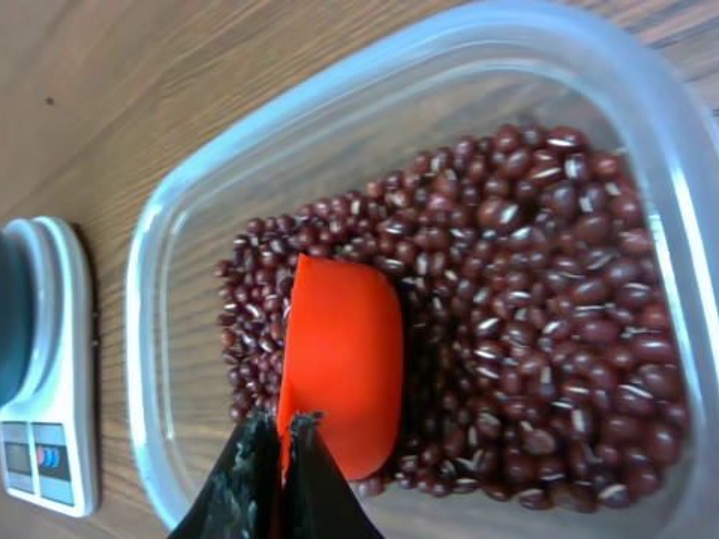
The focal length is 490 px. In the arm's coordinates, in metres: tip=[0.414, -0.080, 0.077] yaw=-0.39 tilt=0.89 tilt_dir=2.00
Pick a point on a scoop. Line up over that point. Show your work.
Scoop: pixel (342, 384)
Spot straight below the gripper: (367, 426)
Error right in the image ≈ -0.004 m
Error up in the image ≈ 0.010 m
Image right, in the arm's axes = (cos(yaw), sin(yaw)) = (cos(-0.39), sin(-0.39)) = (0.925, -0.380)
Image up, in the arm's axes = (-sin(yaw), cos(yaw)) = (0.380, 0.925)
Move = error right * image right + error up * image up = -0.004 * (0.925, -0.380) + 0.010 * (0.380, 0.925) = (0.000, 0.011) m
New position = tip + move = (0.414, -0.080) + (0.000, 0.011) = (0.414, -0.069) m
Length of the move = sqrt(0.000^2 + 0.011^2) = 0.011 m
Lined up already (within 0.02 m)? 0.011 < 0.02, so yes
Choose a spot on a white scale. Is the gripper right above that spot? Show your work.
White scale: pixel (45, 419)
Spot straight below the gripper: (367, 426)
Error right in the image ≈ -0.303 m
Error up in the image ≈ -0.041 m
Image right, in the arm's axes = (cos(yaw), sin(yaw)) = (cos(-0.39), sin(-0.39)) = (0.925, -0.380)
Image up, in the arm's axes = (-sin(yaw), cos(yaw)) = (0.380, 0.925)
Move = error right * image right + error up * image up = -0.303 * (0.925, -0.380) + (-0.041) * (0.380, 0.925) = (-0.296, 0.077) m
New position = tip + move = (0.414, -0.080) + (-0.296, 0.077) = (0.118, -0.003) m
Length of the move = sqrt((-0.296)^2 + 0.077^2) = 0.306 m
Lined up (within 0.02 m)? 0.306 >= 0.02, so no
